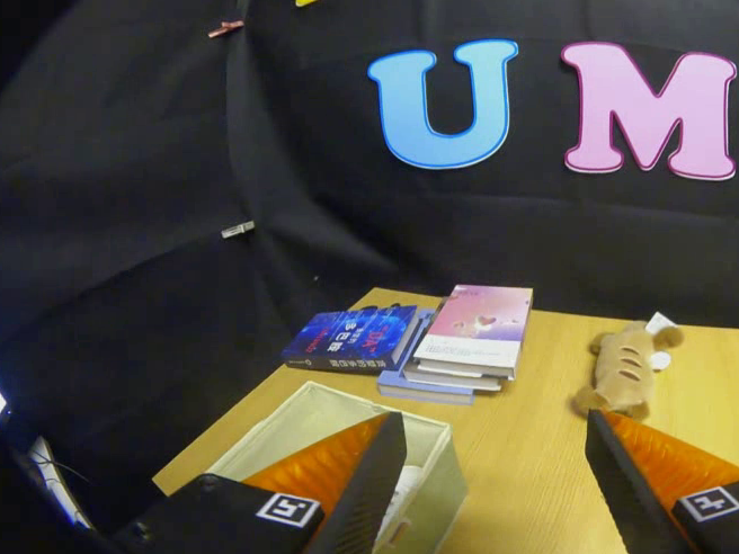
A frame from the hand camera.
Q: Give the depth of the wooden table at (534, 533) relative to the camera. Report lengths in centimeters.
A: From where the picture was taken, the wooden table at (534, 533) is about 30.1 centimeters away.
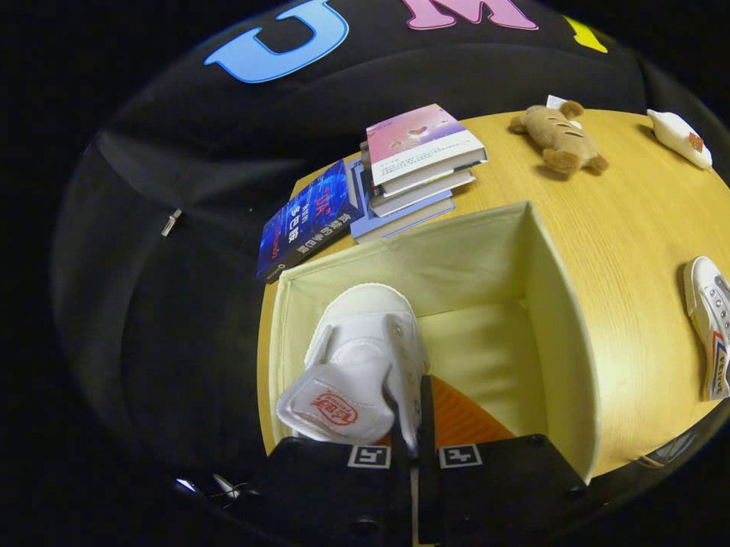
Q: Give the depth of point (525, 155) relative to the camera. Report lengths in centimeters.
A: From where the picture was taken, point (525, 155) is about 31.9 centimeters away.
